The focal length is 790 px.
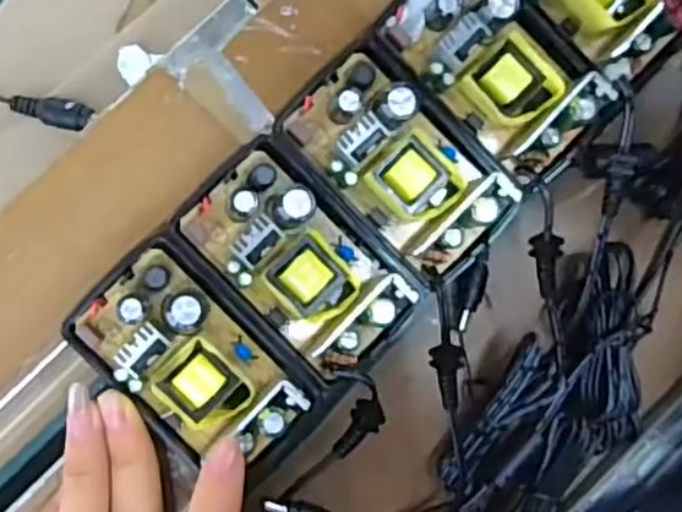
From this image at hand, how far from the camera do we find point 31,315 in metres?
0.28

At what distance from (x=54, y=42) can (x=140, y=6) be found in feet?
0.12

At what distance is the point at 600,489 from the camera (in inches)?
13.25

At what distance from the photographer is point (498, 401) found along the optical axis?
0.32 metres

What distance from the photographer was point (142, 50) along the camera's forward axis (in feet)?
1.02

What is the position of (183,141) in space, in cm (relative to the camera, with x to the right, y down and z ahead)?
(-5.6, -4.1, 27.9)

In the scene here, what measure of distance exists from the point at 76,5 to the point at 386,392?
0.20m

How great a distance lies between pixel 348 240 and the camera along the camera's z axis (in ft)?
0.92

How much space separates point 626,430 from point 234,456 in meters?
0.18

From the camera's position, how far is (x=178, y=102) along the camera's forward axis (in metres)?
0.28

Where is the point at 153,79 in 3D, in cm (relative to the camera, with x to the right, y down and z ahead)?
(-6.5, -6.2, 27.5)

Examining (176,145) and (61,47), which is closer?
(176,145)

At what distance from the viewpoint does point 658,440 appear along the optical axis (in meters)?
0.34

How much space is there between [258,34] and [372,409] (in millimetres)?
138

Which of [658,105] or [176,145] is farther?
[658,105]

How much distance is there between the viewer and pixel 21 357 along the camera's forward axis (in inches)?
10.89

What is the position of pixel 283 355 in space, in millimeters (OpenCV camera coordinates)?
(-20, 34, 272)

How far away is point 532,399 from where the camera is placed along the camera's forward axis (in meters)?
0.31

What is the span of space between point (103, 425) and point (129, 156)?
0.09 meters

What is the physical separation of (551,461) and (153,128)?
19.9 cm

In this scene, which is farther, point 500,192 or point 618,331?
point 618,331
